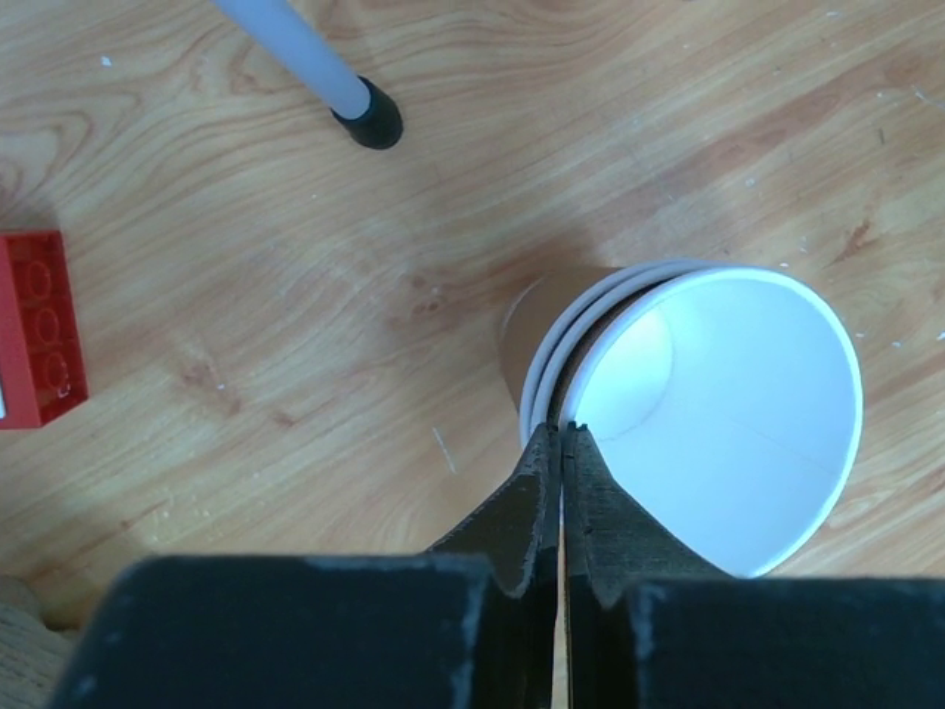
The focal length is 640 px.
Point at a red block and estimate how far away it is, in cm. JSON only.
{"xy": [21, 262], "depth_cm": 20.4}
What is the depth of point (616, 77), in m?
0.252
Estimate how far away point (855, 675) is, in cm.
3.0
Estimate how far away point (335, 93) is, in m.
0.196
